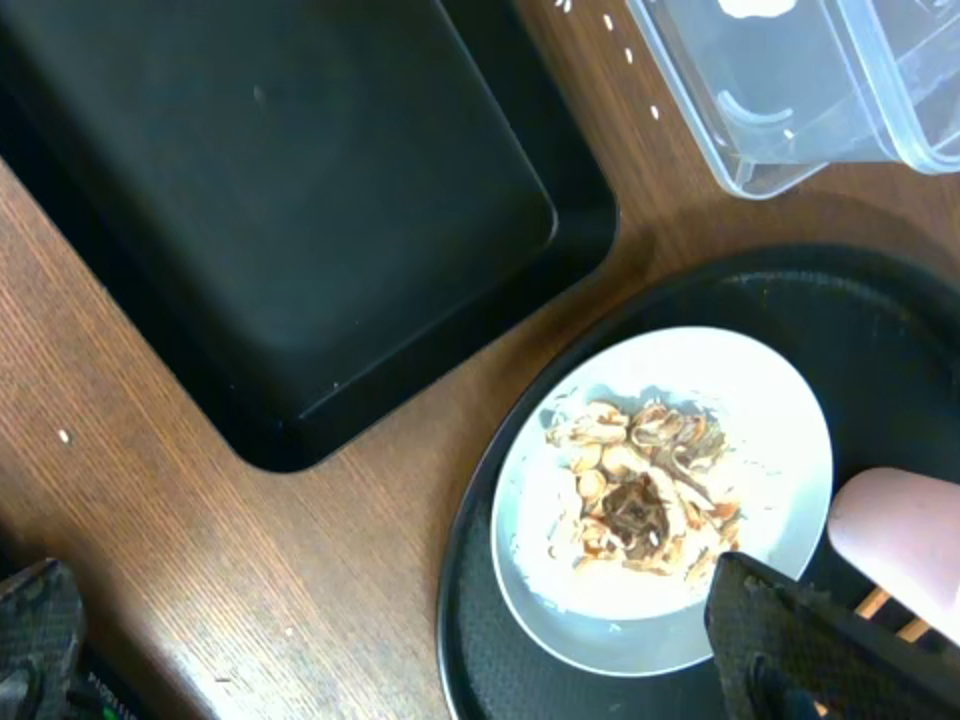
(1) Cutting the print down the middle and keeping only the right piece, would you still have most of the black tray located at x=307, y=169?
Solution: no
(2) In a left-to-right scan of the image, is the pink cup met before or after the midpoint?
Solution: after
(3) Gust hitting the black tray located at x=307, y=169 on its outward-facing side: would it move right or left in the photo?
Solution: right
